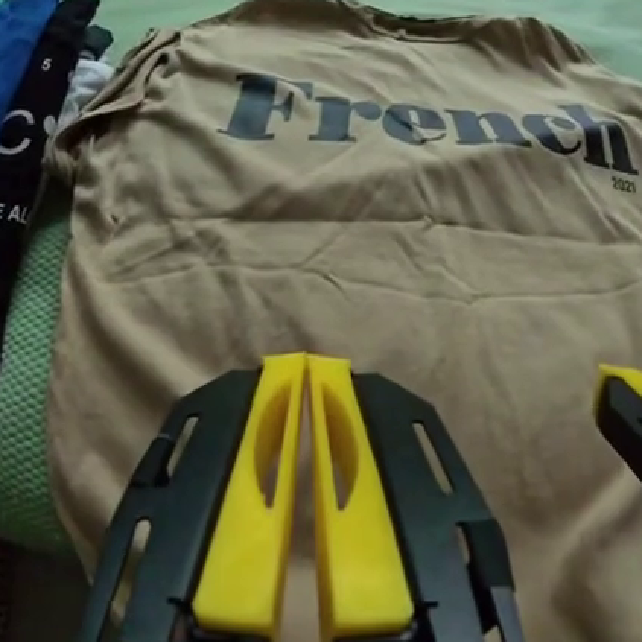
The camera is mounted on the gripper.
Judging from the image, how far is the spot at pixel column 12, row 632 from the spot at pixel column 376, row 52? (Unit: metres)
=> 1.053 metres
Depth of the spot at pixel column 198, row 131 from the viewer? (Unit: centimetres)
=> 33.9 centimetres
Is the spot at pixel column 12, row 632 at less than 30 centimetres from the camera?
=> No
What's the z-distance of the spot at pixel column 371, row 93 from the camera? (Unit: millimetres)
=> 375 millimetres
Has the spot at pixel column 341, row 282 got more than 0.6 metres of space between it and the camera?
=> No
